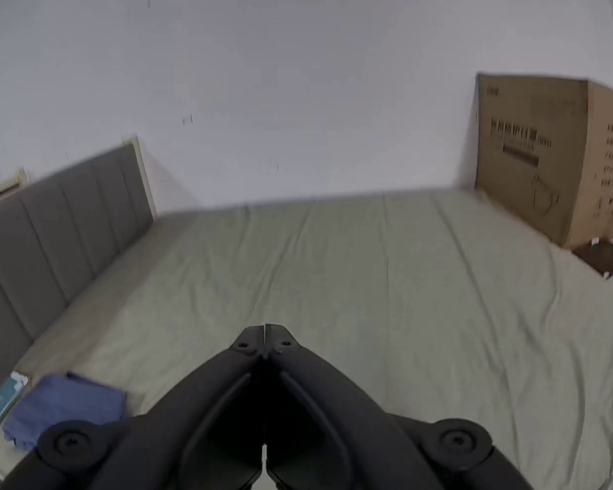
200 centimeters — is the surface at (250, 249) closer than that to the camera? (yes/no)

yes

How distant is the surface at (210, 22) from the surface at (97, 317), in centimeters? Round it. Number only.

110

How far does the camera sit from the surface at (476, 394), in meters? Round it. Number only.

0.37

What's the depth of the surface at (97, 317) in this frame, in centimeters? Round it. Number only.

56

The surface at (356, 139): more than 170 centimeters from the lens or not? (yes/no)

no

